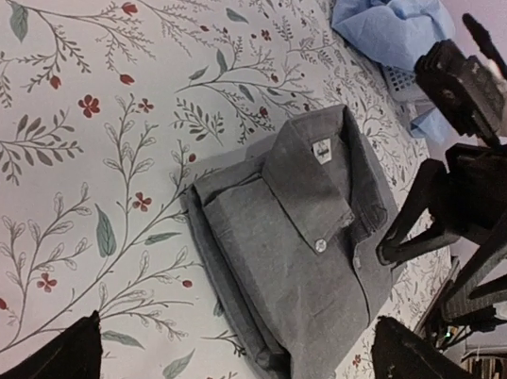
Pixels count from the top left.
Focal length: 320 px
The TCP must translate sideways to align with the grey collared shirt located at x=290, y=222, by 1.8 in to the right.
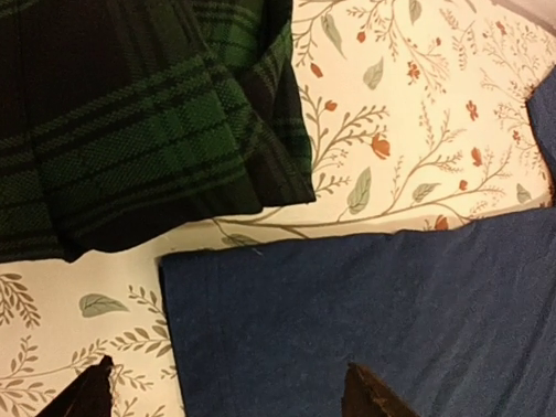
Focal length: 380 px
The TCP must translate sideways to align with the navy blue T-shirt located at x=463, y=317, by 6.8 in to the right.
